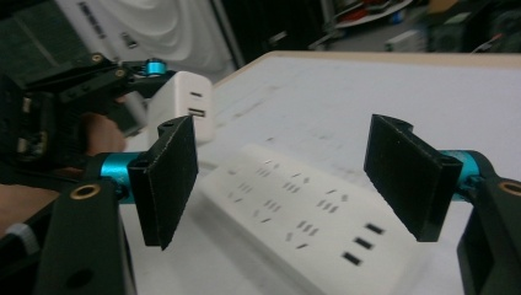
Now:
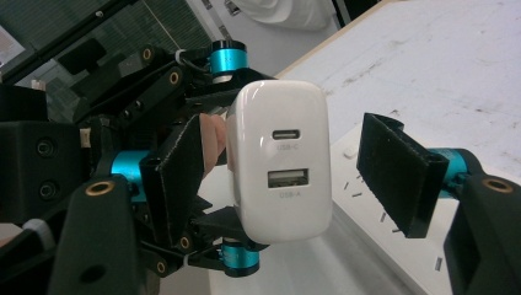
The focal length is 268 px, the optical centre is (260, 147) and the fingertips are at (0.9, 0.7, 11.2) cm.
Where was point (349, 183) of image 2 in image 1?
[233, 193]
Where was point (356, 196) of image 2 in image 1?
[238, 201]
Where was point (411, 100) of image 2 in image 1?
[281, 130]
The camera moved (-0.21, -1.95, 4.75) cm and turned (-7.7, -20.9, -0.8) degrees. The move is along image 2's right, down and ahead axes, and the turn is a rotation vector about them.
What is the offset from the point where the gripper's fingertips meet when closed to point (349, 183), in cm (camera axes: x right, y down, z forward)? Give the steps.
In image 1: (233, 193)
Lens distortion: small
Without the rotation = (233, 193) rotated by (7.7, 20.9, 0.8) degrees = (332, 157)
Disparity in y = 157 - 183 = -26 px
Pixels from centre = 157 - 147 = 10 px
Depth = (focal length × move down - pixels from centre × move ahead) / disparity = (268 × (-1.95) - 10 × 4.75) / (-26) = (-522.6 - 47.5) / (-26) = -570.1 / (-26) = 21.9 cm
Right of the camera = (x - centre x) × depth / focal length = (349 - 260) × 21.9 / 268 = 7.3 cm
Down from the camera = (y - centre y) × depth / focal length = (183 - 147) × 21.9 / 268 = 2.9 cm
Offset = (right, down, depth) - fingertips = (7.3, 2.9, 21.9) - (0.9, 0.7, 11.2) = (6.4, 2.2, 10.7) cm
Between the fingers? no
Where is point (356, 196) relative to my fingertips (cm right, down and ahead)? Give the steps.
In image 1: (238, 201)
Lens distortion: small
Without the rotation = (238, 201) rotated by (7.7, 20.9, 0.8) degrees = (337, 166)
Disparity in y = 166 - 196 = -30 px
Pixels from centre = 166 - 147 = 19 px
Depth = (focal length × move down - pixels from centre × move ahead) / disparity = (268 × (-1.95) - 19 × 4.75) / (-30) = (-522.6 - 90.25) / (-30) = -612.85 / (-30) = 20.4 cm
Right of the camera = (x - centre x) × depth / focal length = (356 - 260) × 20.4 / 268 = 7.3 cm
Down from the camera = (y - centre y) × depth / focal length = (196 - 147) × 20.4 / 268 = 3.7 cm
Offset = (right, down, depth) - fingertips = (7.3, 3.7, 20.4) - (0.9, 0.7, 11.2) = (6.4, 3.0, 9.2) cm
Between the fingers? no
